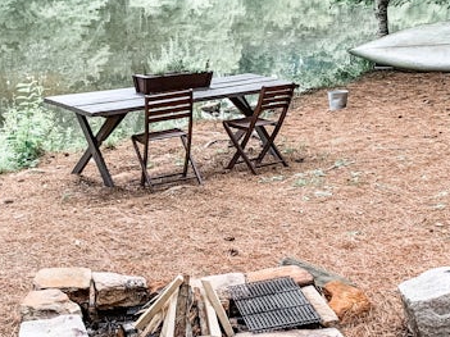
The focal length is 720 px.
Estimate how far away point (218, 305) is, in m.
2.859
